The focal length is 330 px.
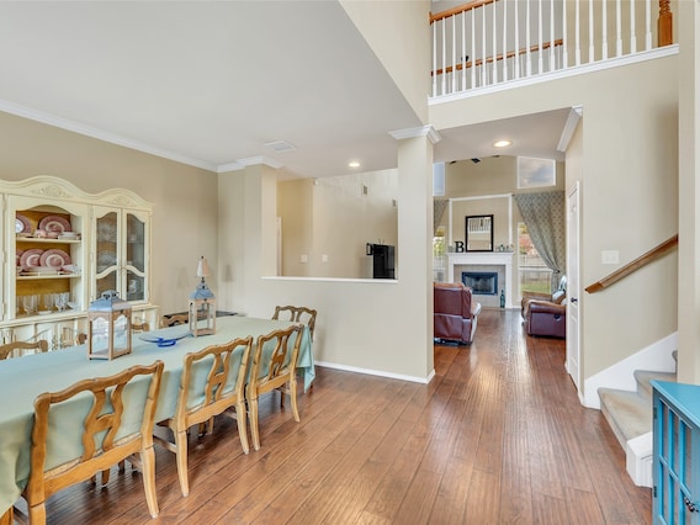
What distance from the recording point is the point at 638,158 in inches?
109

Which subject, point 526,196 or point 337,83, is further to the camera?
point 526,196

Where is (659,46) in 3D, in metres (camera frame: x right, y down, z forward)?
(2.77, -1.93, 2.90)

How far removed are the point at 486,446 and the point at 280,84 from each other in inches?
123

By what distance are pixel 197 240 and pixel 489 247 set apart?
23.7 ft

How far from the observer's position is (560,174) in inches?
315

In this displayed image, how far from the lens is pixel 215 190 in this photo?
4931 millimetres

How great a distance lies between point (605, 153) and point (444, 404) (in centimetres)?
267

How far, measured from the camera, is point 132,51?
217 centimetres

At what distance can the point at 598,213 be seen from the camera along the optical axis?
114 inches

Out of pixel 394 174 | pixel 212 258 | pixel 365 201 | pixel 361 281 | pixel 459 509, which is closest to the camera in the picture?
pixel 459 509

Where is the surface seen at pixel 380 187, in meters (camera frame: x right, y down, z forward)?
(0.77, -1.89, 8.32)

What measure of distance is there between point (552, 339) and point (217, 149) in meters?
5.87

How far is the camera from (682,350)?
77.2 inches

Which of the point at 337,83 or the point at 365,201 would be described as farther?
the point at 365,201

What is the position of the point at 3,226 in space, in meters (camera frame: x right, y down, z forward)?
(-2.76, -0.29, 2.66)

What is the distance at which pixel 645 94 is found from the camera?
274cm

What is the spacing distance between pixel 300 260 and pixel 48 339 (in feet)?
11.2

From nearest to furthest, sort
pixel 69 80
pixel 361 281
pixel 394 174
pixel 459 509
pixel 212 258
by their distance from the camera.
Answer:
pixel 459 509 → pixel 69 80 → pixel 361 281 → pixel 212 258 → pixel 394 174

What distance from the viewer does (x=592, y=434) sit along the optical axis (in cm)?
247

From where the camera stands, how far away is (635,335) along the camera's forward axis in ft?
9.18

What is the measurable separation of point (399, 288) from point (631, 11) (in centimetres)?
328

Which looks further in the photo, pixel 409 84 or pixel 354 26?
pixel 409 84
